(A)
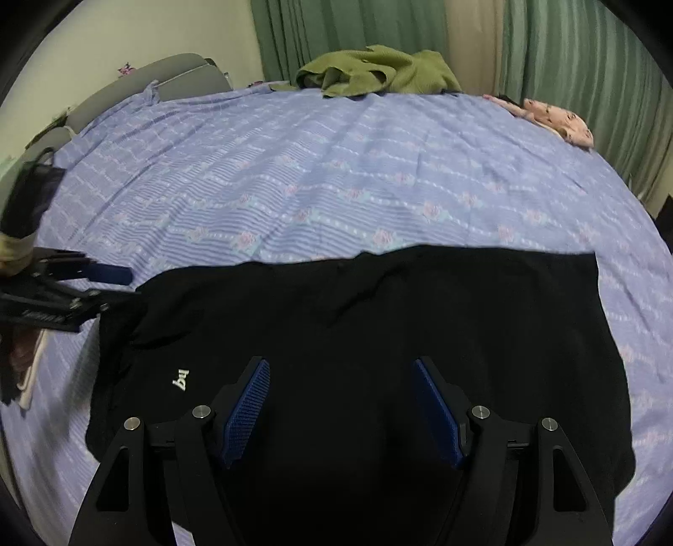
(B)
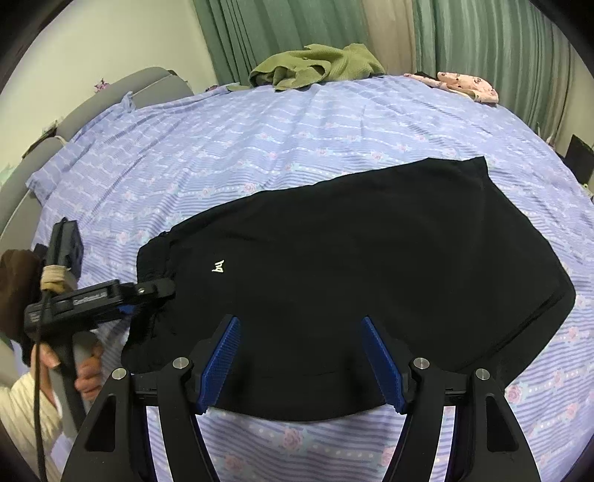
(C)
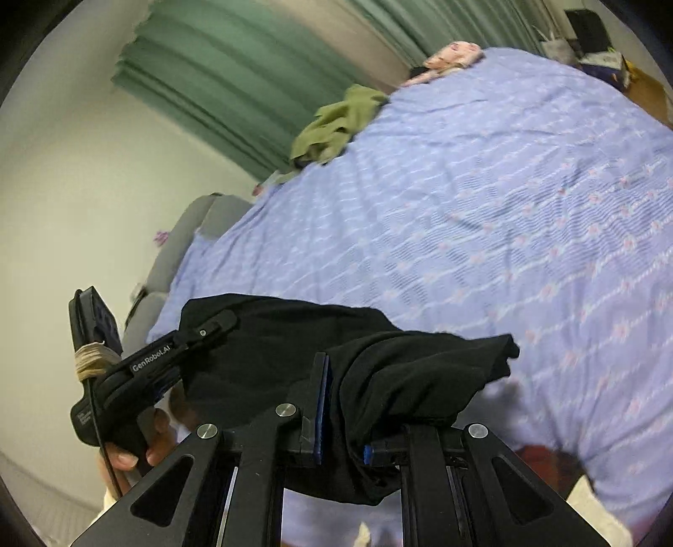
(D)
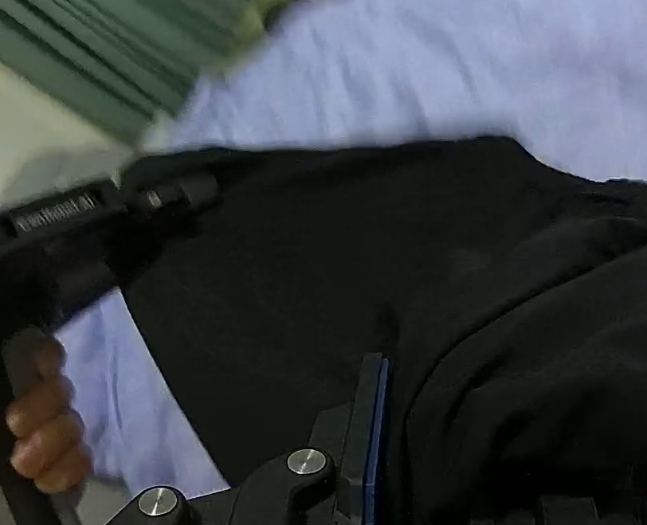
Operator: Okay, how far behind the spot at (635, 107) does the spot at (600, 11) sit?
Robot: About 6.5 centimeters
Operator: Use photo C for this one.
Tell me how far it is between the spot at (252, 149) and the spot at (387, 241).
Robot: About 210.0 centimeters
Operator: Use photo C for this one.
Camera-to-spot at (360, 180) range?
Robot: About 73.7 centimeters
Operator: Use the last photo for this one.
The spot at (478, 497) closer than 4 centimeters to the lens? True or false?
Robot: False
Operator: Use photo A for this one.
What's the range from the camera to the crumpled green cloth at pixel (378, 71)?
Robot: About 58.8 centimeters
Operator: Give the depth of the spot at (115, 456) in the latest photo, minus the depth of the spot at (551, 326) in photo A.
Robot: 48.5 centimeters
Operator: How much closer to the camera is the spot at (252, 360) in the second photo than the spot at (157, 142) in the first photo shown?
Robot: 36.3 centimeters
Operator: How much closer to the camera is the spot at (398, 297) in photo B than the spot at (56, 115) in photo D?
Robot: 185.4 centimeters
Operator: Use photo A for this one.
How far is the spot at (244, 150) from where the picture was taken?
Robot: About 38.7 centimeters
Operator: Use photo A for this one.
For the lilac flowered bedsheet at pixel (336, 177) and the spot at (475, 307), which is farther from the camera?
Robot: The lilac flowered bedsheet at pixel (336, 177)
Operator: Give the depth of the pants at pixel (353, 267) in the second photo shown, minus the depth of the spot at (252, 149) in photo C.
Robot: -182.8 centimeters
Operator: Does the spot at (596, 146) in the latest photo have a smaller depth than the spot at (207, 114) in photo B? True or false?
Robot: True
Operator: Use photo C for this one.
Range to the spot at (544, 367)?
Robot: About 22.9 centimeters
